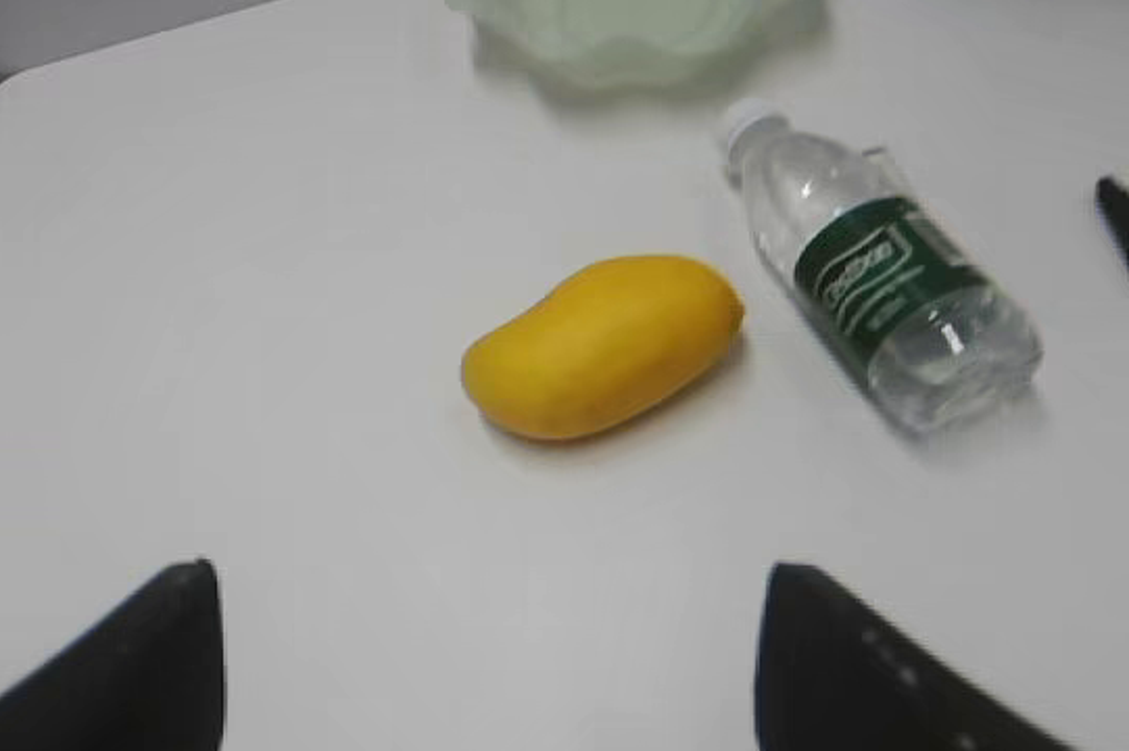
<question>Measuring sideways from the bottle at pixel column 931, row 336, which edge of the frame, right or left, could a ruler reach only in the longest distance?</question>
<answer>left</answer>
<question>Which of the mango or the bottle at pixel column 931, row 336 could be slid left, as the camera sees it, without getting any closer to the other?</question>
<answer>the mango</answer>
